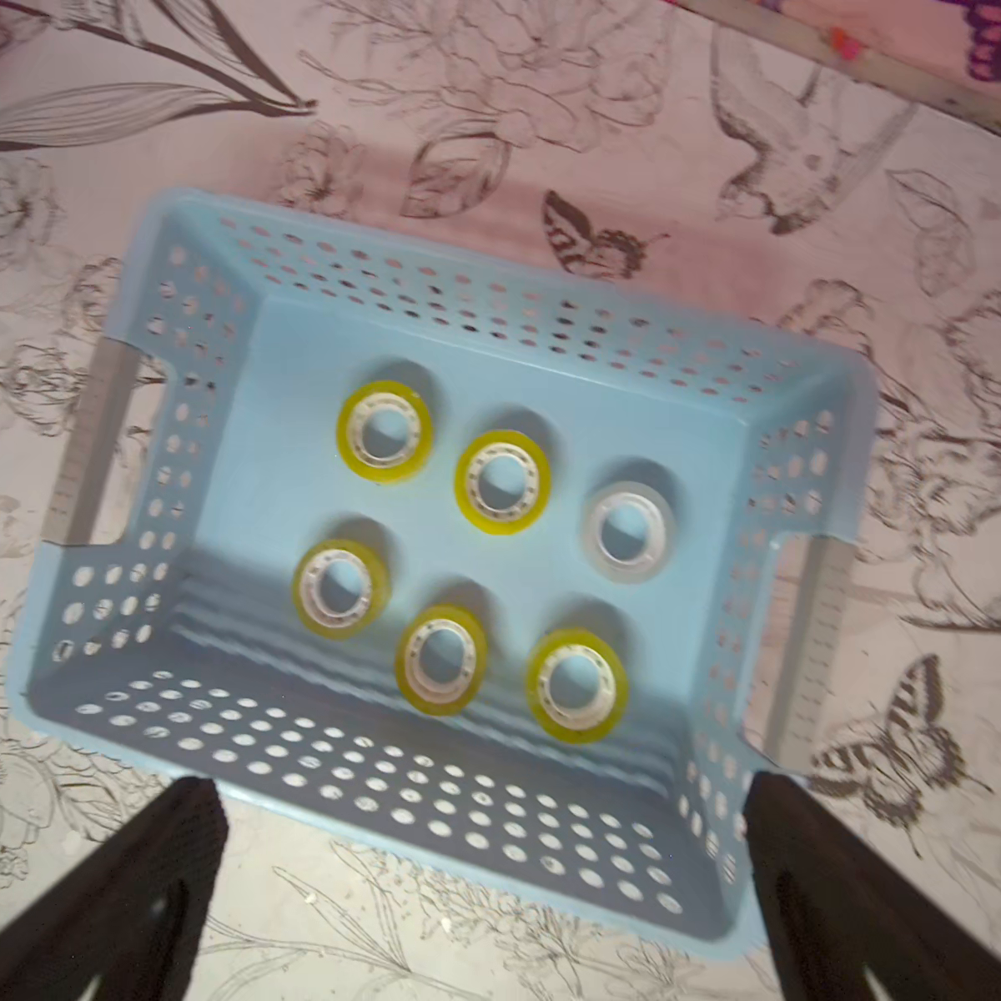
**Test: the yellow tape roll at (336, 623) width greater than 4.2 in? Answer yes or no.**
no

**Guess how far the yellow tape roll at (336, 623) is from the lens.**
The yellow tape roll at (336, 623) sits about 28.3 cm away.

